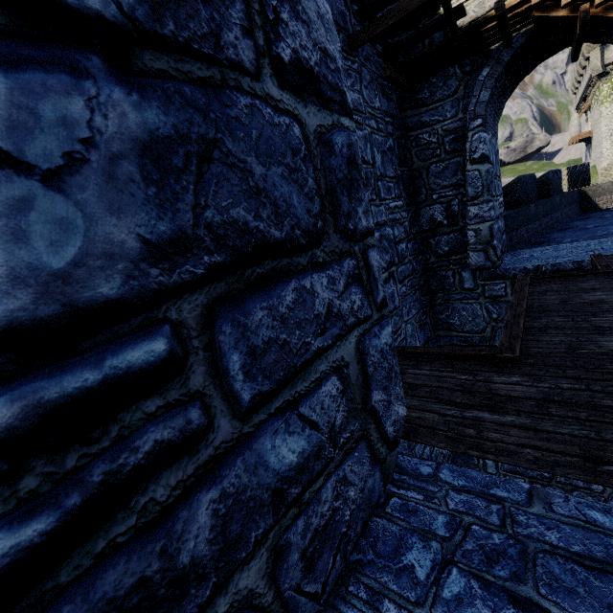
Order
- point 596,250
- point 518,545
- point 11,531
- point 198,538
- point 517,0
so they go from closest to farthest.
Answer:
1. point 11,531
2. point 198,538
3. point 518,545
4. point 517,0
5. point 596,250

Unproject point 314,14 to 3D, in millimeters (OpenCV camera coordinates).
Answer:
(39, -1405, 1477)

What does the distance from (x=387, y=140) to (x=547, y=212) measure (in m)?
7.21

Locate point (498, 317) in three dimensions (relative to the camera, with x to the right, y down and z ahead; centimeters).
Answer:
(433, 25, 692)

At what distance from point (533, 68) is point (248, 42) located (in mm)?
8727

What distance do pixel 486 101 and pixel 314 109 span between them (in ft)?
20.7

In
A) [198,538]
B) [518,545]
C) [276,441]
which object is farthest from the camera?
[518,545]

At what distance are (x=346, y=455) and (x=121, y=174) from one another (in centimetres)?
144

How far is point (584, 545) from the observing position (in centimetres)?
133

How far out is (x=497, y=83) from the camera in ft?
19.3

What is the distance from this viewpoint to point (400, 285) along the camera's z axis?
21.1 ft

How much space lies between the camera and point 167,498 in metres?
0.81

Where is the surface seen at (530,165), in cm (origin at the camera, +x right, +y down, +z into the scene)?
(4716, -2979, 6462)

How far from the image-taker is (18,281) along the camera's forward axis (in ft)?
1.98

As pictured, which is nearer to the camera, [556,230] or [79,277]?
[79,277]

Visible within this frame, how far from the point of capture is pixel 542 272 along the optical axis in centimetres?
620

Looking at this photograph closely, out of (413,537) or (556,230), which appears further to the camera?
(556,230)

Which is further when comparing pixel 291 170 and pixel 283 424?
pixel 291 170

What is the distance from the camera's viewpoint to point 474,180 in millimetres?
6172

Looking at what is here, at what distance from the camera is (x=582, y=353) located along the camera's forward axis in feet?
8.91

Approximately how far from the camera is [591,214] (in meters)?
12.0

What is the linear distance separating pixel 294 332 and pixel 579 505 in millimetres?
1650

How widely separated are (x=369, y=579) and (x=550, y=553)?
0.79 m
